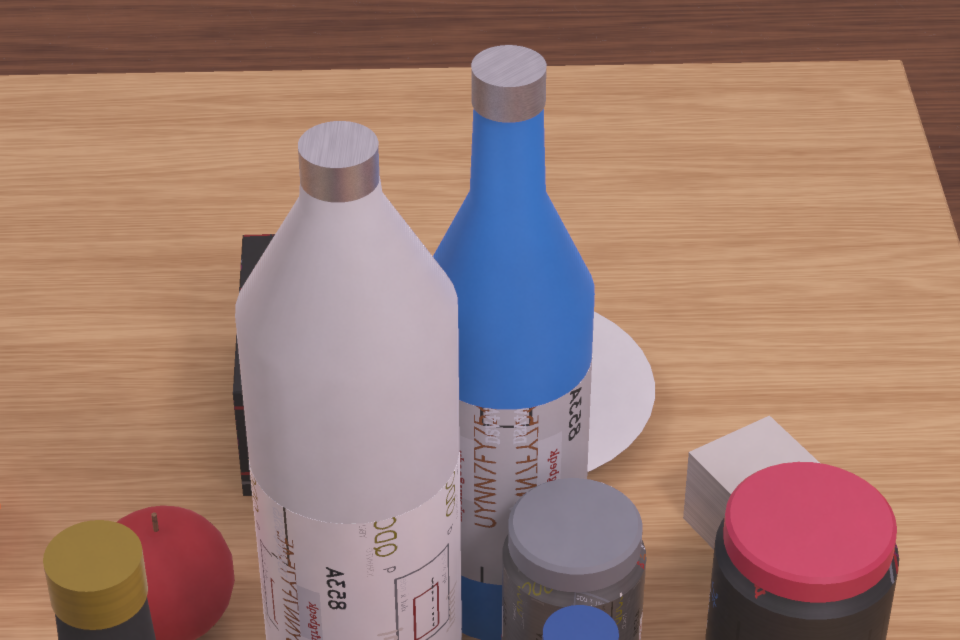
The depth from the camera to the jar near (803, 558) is 89.7 cm.
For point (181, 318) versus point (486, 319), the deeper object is point (181, 318).
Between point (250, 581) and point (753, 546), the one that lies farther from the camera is point (250, 581).
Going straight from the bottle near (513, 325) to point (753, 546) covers 13.6 cm.
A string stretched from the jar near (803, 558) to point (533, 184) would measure 19.0 cm.
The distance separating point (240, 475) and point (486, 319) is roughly 25.7 cm.
